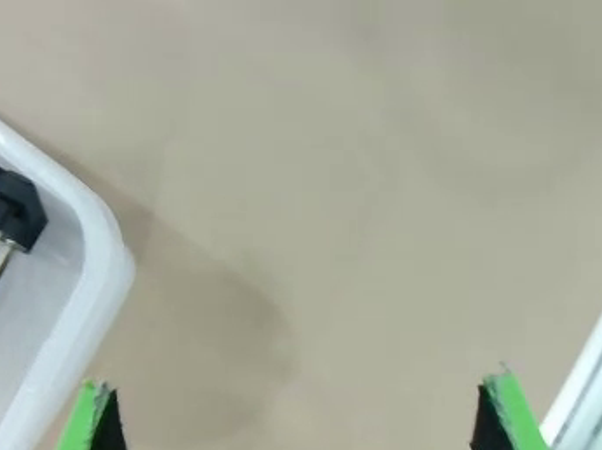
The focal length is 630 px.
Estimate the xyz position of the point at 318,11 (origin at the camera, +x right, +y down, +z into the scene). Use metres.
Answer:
(0.011, -0.140, 0.401)

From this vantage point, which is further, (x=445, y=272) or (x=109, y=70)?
(x=109, y=70)

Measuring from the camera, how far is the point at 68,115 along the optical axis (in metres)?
0.399

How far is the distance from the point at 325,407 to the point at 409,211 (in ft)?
0.418

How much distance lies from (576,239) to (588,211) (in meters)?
0.020

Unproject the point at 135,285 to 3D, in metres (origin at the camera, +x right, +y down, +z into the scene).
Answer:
(-0.102, 0.037, 0.380)

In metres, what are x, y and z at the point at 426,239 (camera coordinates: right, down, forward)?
(0.076, 0.009, 0.377)

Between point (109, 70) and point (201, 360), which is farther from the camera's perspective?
point (109, 70)

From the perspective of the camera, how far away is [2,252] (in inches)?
13.71

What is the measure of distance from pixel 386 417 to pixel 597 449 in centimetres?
26.2

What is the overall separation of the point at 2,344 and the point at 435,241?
0.928 feet

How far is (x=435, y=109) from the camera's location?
0.388 meters

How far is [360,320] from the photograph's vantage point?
0.372 m

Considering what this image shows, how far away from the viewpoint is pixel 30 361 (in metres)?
0.373

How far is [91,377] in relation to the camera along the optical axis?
0.380m

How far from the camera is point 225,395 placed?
1.208 feet

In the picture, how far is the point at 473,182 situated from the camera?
1.248 ft

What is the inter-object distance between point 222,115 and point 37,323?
17.7 cm

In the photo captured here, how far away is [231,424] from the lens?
1.199 feet

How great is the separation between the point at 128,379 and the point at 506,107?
29.3 cm
